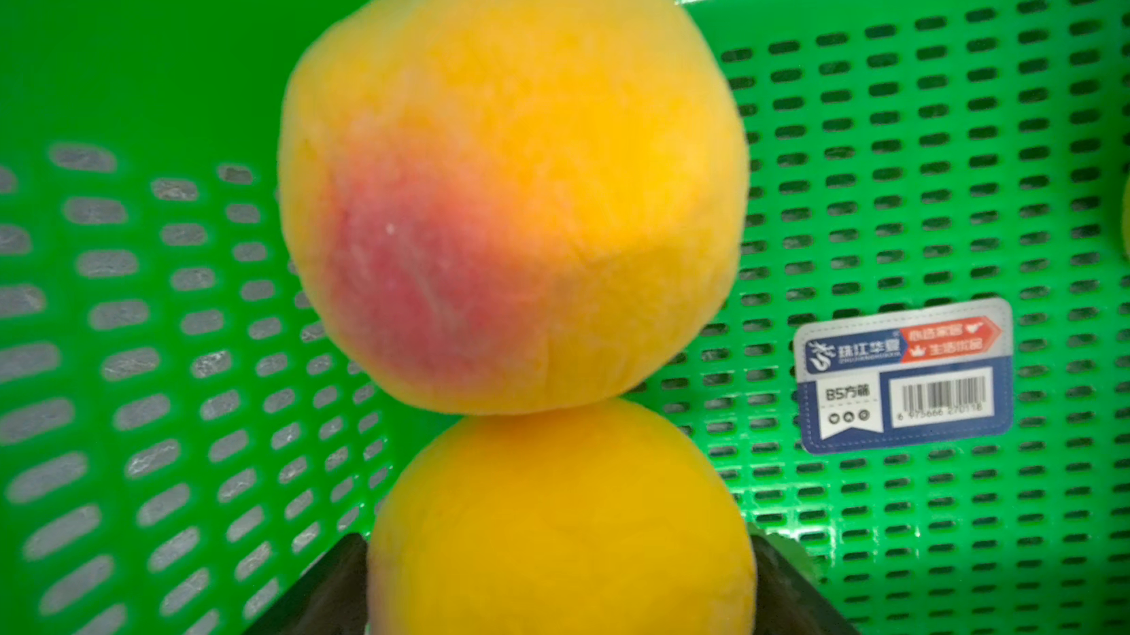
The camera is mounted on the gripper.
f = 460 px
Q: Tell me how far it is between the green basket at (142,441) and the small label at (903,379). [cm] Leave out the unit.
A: 16.6
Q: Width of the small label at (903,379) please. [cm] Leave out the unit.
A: 3.4
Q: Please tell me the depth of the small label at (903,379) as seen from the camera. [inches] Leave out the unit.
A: 4.8
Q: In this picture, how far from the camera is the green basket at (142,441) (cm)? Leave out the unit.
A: 6.9
